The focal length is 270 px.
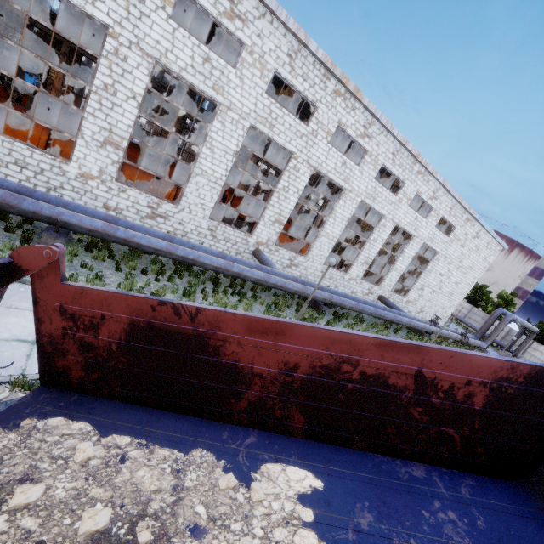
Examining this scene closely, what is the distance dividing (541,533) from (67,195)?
15.4m

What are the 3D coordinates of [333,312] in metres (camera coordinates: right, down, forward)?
(3.65, 2.39, 16.11)

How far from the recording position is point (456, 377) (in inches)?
106

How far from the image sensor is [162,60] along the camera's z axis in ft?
35.3

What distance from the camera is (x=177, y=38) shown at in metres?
10.6

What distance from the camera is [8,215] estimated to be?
336 inches

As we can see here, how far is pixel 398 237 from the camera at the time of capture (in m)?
29.6

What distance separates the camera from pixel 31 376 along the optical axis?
182 inches

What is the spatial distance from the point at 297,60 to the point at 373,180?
853cm

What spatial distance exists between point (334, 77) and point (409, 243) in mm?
14281

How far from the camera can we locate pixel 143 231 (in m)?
10.2

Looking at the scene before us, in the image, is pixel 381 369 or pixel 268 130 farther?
pixel 268 130

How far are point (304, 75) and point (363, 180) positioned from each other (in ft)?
23.6

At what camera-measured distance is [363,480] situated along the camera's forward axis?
8.78 feet

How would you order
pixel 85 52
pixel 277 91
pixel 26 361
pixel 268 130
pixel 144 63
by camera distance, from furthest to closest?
1. pixel 85 52
2. pixel 277 91
3. pixel 268 130
4. pixel 144 63
5. pixel 26 361

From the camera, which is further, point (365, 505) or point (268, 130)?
point (268, 130)

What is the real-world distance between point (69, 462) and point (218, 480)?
1.33 meters

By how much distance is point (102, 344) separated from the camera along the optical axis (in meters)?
3.05

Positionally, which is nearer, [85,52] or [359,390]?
[359,390]

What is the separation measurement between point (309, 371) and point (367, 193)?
17.7m

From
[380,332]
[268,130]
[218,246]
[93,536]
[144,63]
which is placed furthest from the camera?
[380,332]

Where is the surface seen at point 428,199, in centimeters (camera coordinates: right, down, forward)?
(1216, -564, 2109)

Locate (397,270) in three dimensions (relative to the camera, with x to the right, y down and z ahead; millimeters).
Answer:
(10933, -111, 23719)
